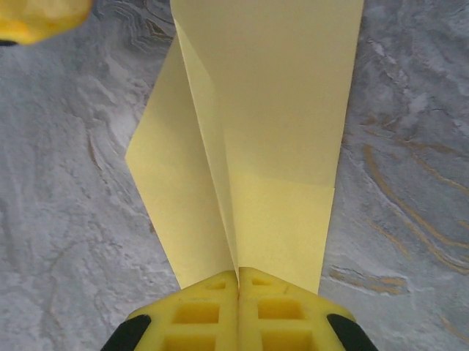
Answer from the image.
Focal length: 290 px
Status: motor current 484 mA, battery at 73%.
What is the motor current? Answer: The motor current is 484 mA.
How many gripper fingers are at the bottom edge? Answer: There are two gripper fingers at the bottom edge.
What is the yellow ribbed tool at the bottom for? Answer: Gripping and picking things up.
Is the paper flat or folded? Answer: The paper is folded.
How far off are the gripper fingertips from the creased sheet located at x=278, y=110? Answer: About 7.5 cm.
